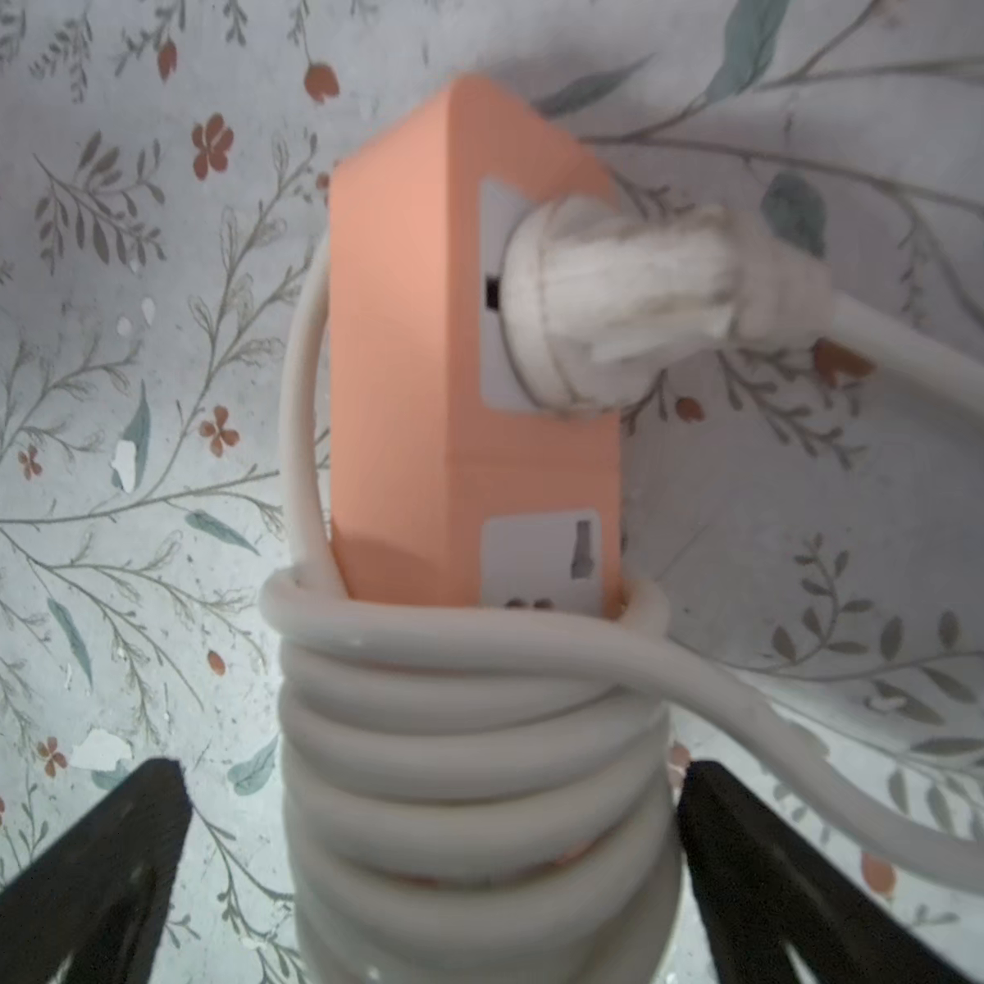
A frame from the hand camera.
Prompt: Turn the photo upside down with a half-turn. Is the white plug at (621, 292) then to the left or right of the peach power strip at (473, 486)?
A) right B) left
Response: B

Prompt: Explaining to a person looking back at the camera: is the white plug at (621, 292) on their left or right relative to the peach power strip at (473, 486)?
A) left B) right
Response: A

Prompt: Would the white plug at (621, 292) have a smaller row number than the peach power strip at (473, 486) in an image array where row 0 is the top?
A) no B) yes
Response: B

